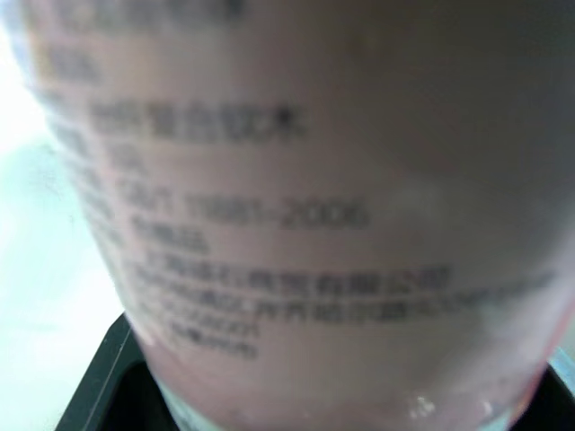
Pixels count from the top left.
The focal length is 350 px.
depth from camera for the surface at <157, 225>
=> Depth: 0.077 m.
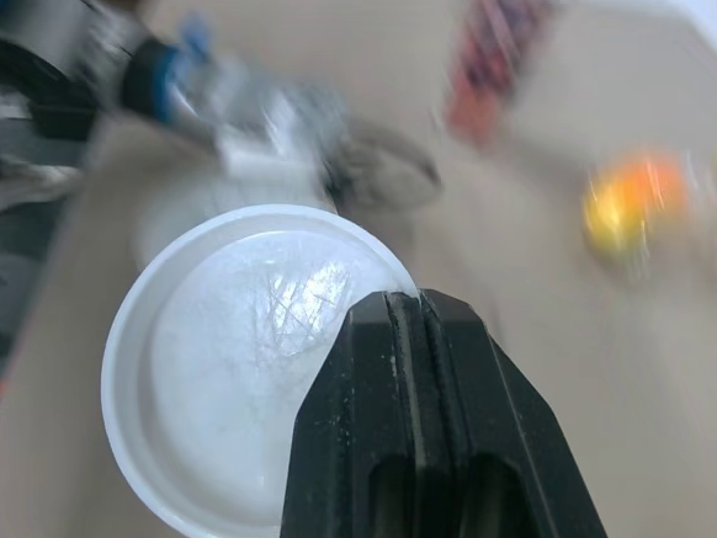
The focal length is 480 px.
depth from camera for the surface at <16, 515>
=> Depth: 0.225 m.
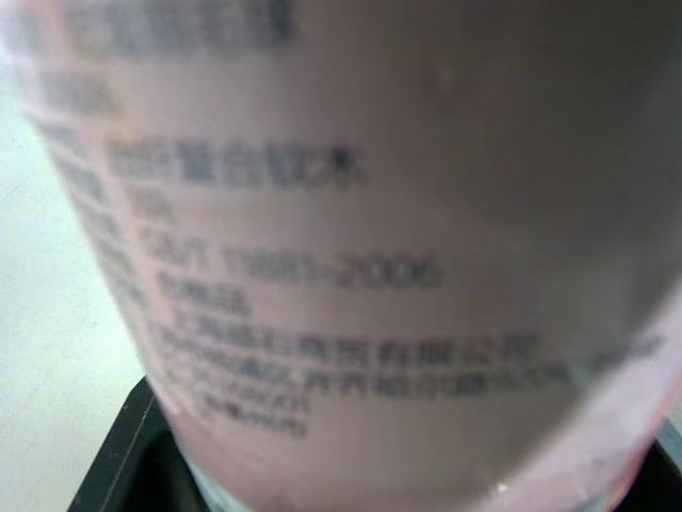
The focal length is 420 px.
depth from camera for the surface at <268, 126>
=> Depth: 0.116 m.
